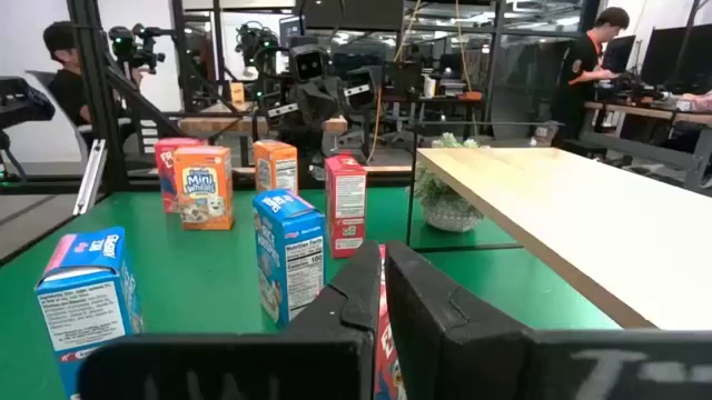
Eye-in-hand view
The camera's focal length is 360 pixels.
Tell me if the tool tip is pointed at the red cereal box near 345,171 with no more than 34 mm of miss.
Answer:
no
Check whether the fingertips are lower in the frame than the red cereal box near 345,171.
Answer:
Yes.
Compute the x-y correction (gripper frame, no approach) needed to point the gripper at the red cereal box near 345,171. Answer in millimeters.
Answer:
It's 24 mm left and 69 mm down in the gripper's frame.
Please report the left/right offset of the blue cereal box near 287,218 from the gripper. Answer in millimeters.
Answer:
Best guess: 65 mm left.
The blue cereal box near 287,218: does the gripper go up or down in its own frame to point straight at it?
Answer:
Move down.
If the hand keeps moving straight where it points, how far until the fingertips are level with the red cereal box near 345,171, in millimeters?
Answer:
The red cereal box near 345,171 is 336 mm ahead.
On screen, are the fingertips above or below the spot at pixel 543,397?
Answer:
In the picture, the fingertips are above the spot at pixel 543,397.
